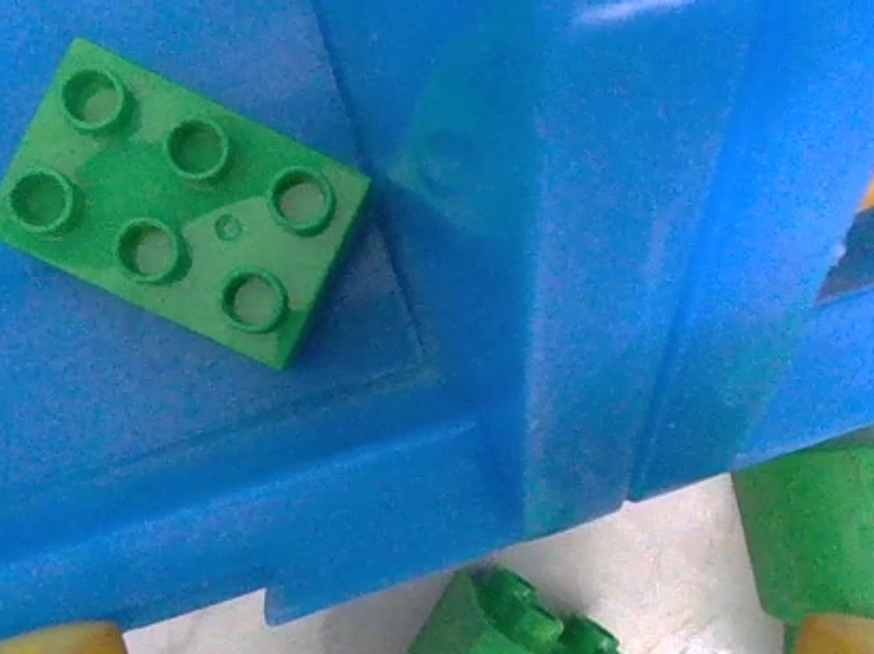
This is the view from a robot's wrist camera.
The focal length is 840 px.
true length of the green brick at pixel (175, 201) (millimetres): 47
